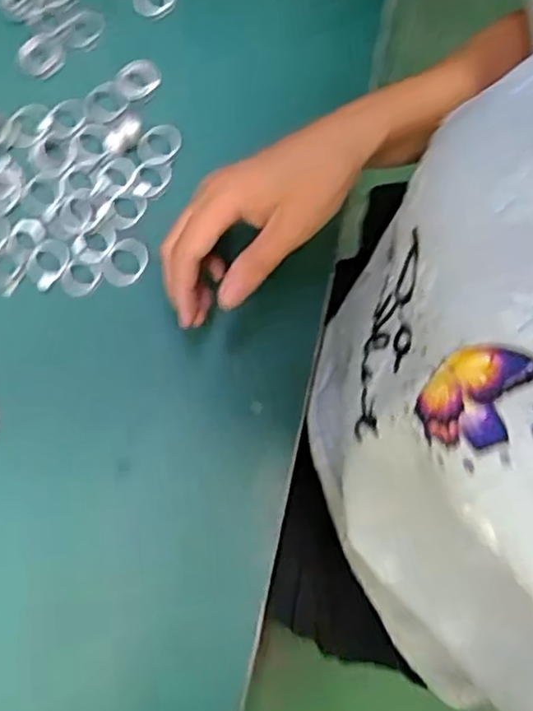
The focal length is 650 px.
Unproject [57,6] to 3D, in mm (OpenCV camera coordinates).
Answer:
(-150, -252, 415)

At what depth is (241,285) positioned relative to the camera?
336 millimetres

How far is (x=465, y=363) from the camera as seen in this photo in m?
0.255

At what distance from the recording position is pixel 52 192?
402mm

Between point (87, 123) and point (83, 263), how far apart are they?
9.8 cm

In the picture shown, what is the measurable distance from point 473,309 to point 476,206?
0.042 m

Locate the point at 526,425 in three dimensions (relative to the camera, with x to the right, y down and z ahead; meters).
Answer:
(0.083, 0.020, 0.235)

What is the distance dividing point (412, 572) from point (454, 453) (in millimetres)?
161

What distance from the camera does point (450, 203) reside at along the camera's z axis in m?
0.274

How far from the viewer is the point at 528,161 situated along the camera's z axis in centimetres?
25.3

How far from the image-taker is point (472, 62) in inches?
15.08

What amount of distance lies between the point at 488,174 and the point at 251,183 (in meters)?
0.113

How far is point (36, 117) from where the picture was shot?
40.9cm

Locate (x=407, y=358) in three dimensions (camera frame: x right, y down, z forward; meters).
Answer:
(0.059, -0.002, 0.295)

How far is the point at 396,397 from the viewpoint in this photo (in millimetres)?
296

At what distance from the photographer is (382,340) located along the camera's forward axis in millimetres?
332

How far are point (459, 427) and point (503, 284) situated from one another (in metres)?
0.054

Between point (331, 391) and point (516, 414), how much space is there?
235 millimetres
